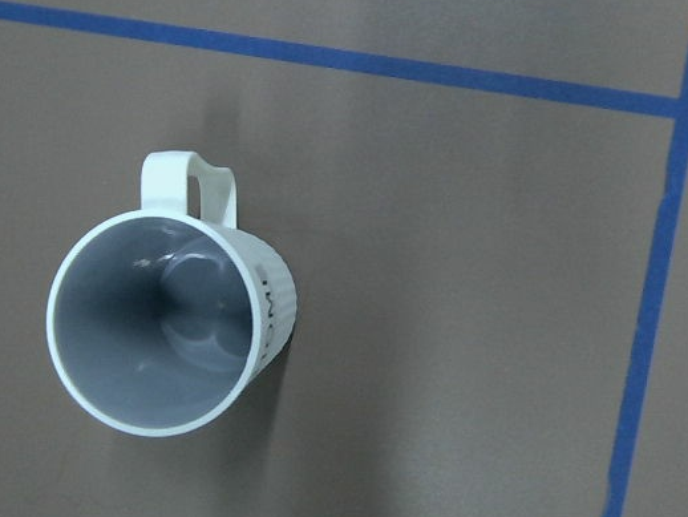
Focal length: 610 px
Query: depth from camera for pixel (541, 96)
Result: 30.7 centimetres from the camera.
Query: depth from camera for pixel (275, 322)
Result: 25.8 centimetres from the camera.
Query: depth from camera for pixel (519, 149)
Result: 30.8 centimetres from the camera.
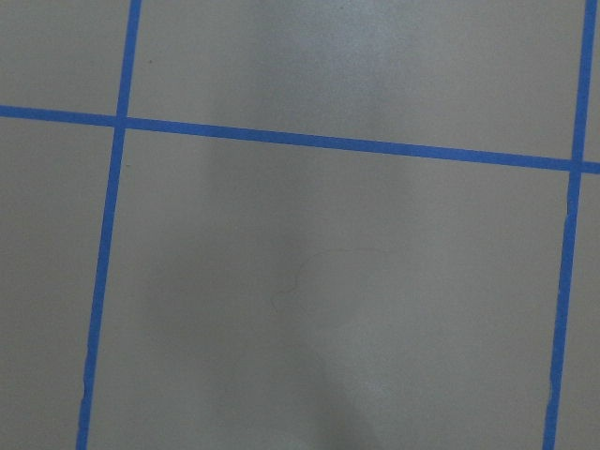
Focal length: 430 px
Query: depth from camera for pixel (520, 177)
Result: 37.3 centimetres from the camera.
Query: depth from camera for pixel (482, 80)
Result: 37.7 centimetres from the camera.
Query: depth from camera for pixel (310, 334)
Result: 37.7 centimetres from the camera.
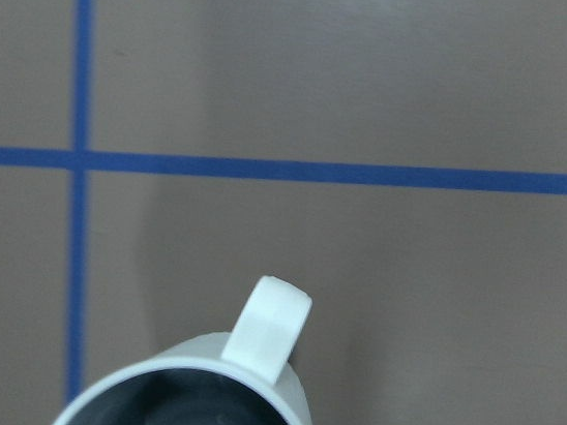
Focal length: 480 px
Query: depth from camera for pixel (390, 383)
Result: 24.1 centimetres from the camera.
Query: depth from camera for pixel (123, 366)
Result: 25.0 centimetres from the camera.
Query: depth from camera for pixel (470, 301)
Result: 23.7 centimetres from the camera.
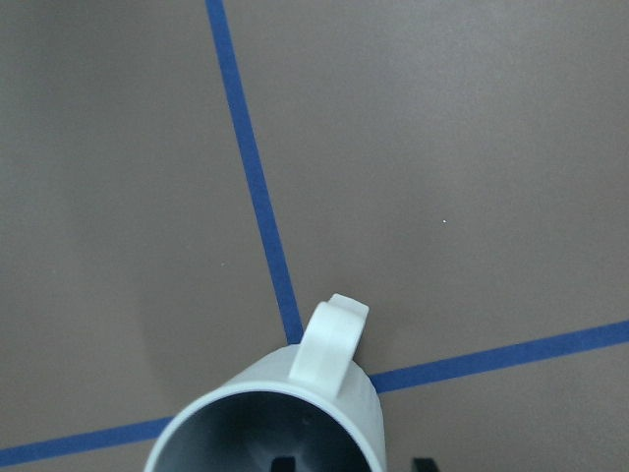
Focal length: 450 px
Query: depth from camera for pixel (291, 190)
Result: 25.6 centimetres from the camera.
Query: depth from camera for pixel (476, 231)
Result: 23.9 centimetres from the camera.
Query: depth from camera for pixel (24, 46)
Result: 28.8 centimetres from the camera.
